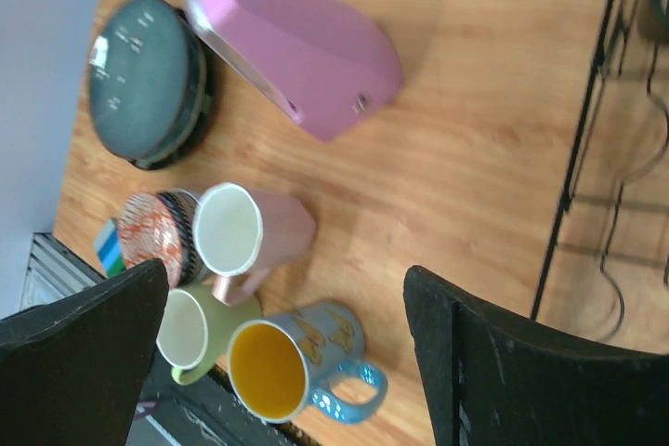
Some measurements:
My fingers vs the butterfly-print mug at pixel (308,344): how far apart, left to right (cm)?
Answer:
For the butterfly-print mug at pixel (308,344): 1.3cm right.
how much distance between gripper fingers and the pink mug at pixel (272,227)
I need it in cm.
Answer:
Something like 20.5cm.
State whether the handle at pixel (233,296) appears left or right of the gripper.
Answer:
Left, I think.
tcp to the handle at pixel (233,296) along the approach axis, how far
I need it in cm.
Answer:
Close to 11.5cm.
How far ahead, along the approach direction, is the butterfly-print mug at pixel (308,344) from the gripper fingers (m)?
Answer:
0.048m ahead.
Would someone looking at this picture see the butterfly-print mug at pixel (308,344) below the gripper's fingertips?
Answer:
Yes.
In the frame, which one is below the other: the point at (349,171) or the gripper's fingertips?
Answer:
In the frame, the gripper's fingertips are below the point at (349,171).
